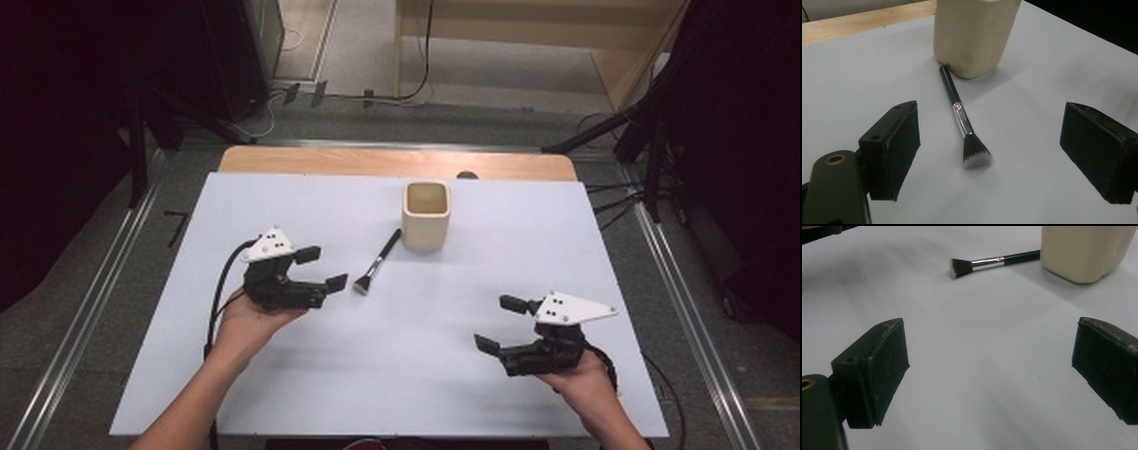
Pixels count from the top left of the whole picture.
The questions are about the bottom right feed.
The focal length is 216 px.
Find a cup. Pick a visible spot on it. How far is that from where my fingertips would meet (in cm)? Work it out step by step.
Where the fingertips would meet: pixel (992, 348), depth ≈ 11.2 cm
Cup: pixel (1085, 247), depth ≈ 22.4 cm
Forward = object depth − fingertip depth = 22.4 − 11.2 = 11.2 cm
Right of the fingertips ≈ 10.6 cm
Down from the fingertips ≈ -9.9 cm
Straight-line distance = √(forward² + right² + down²) = √(11.2² + 10.6² + (-9.9)²) = 18.3 cm
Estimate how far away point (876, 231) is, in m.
0.47
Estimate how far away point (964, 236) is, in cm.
39.8
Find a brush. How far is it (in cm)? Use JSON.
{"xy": [993, 263], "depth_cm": 30.2}
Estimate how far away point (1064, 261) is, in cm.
25.1
